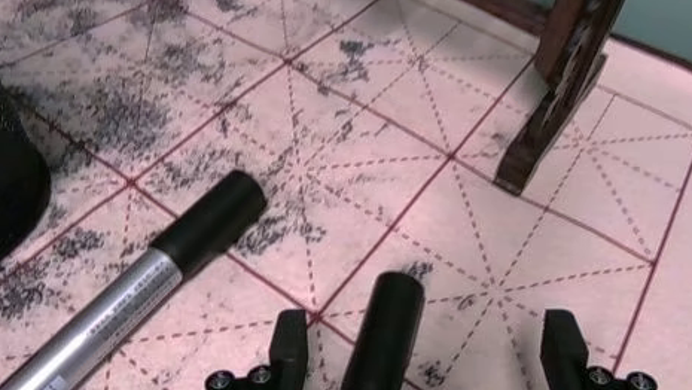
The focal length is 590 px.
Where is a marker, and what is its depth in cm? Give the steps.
Position in the image: (82, 344)
Endpoints: (71, 319), (106, 356)
Size in pixels = sqrt((106 - 71)^2 + (356 - 319)^2) = 51 px
Physical size ≈ 1.6 cm
Distance = focal length * physical size / size in pixels = 590 * 1.6 / 51 = 18.5 cm
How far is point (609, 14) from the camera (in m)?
0.233
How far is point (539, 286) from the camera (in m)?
0.231
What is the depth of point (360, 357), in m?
0.189
